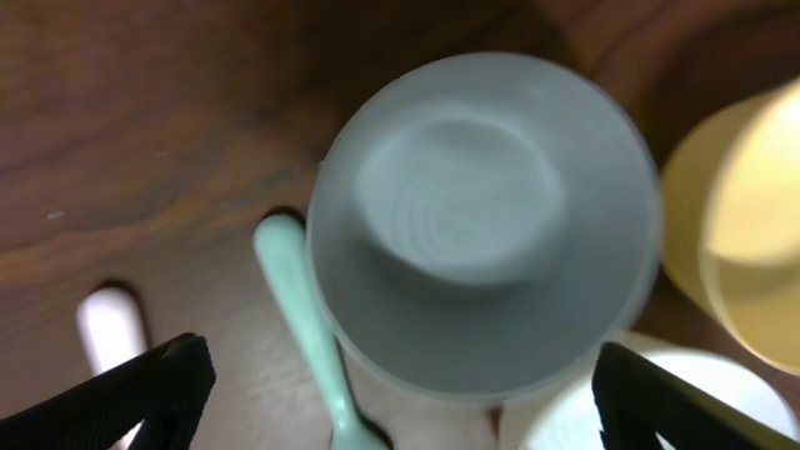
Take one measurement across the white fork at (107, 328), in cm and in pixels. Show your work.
Actual span ≈ 2.8 cm
Edge pixels: (81, 338), (140, 317)
Span in pixels = sqrt((140 - 81)^2 + (338 - 317)^2) = 63 px
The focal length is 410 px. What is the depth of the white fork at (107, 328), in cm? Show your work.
Depth = focal length * actual span / span in pixels = 410 * 2.8 / 63 = 18.2 cm
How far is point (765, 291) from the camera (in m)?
0.193
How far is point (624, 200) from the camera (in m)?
0.155
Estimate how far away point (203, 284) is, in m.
0.177
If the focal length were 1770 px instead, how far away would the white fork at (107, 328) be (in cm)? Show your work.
Depth = focal length * actual span / span in pixels = 1770 * 2.8 / 63 = 78.7 cm
